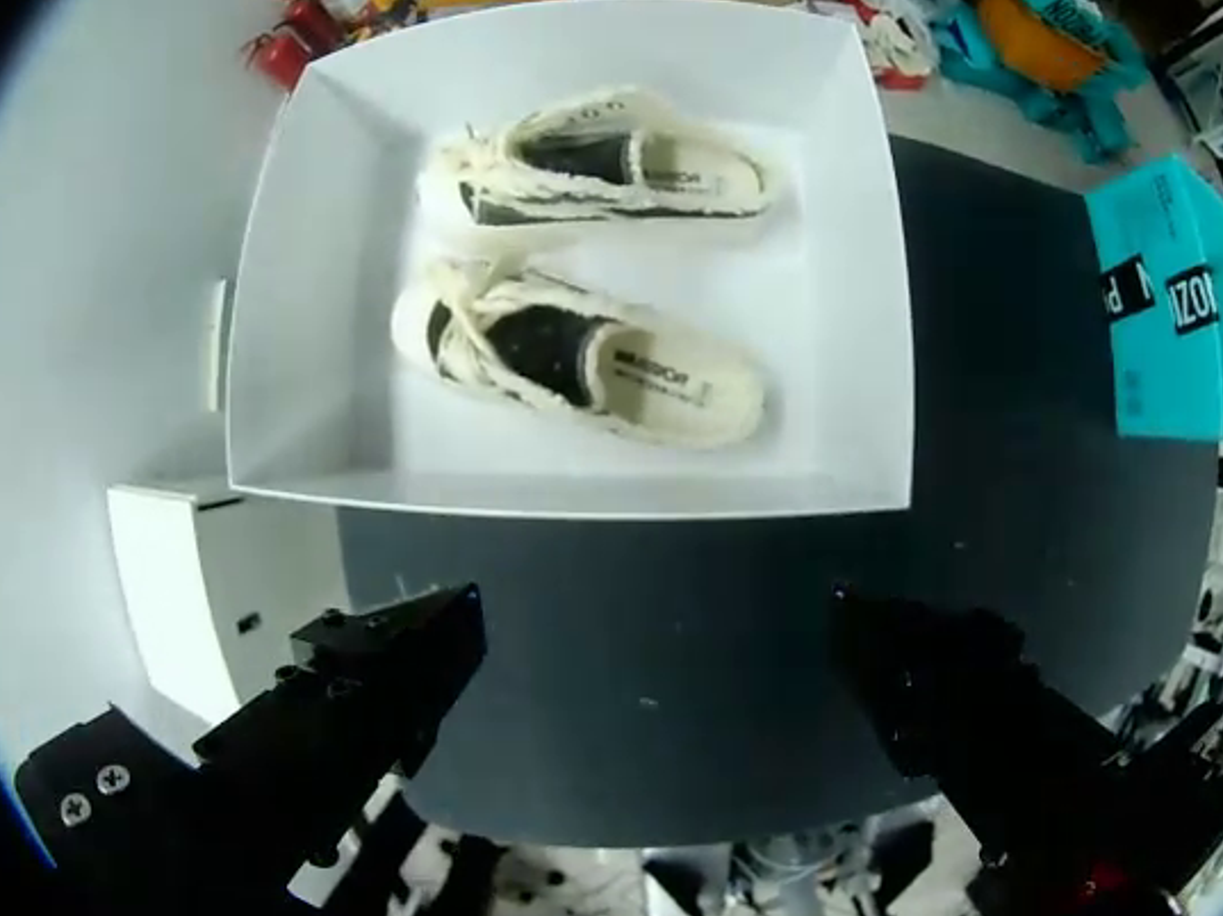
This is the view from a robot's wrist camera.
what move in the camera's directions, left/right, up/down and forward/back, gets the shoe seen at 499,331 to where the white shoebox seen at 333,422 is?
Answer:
6 inches left, 2 inches down, 2 inches forward
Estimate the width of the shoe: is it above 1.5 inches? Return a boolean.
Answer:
true
